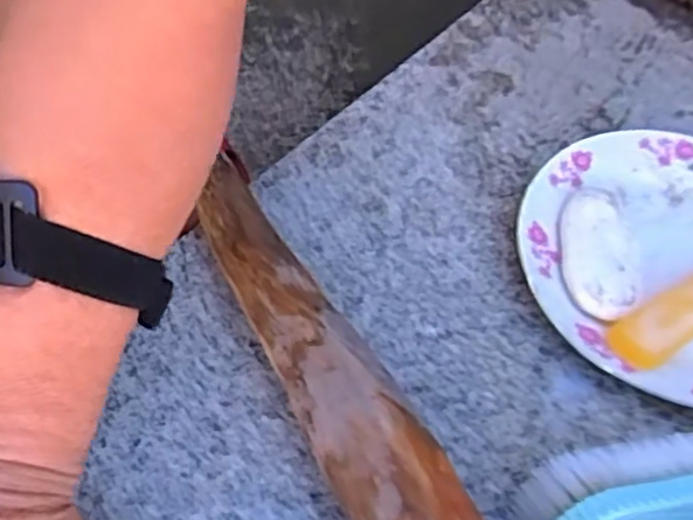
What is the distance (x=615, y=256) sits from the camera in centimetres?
40.9

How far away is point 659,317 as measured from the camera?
14.94 inches

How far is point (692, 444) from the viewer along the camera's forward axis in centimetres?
33.7

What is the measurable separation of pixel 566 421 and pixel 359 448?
0.422 ft

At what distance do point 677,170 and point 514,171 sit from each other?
0.091 metres

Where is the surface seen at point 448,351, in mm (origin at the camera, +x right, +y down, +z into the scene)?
(51, 49, 383)

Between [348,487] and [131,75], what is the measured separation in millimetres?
176

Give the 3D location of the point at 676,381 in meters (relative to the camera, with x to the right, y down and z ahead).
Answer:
(0.161, 0.063, 0.381)

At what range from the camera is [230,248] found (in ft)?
1.195

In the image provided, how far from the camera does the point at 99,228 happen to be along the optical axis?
0.248 metres

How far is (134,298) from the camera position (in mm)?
274

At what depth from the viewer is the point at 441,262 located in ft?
1.360

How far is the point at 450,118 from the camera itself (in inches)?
18.77

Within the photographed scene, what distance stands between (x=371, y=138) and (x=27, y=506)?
29.9 centimetres

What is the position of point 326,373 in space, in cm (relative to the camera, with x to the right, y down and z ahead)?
(-0.9, 5.0, 31.6)

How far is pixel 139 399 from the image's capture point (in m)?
0.337

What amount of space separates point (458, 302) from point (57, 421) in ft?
0.737

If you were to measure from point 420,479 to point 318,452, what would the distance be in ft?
0.152
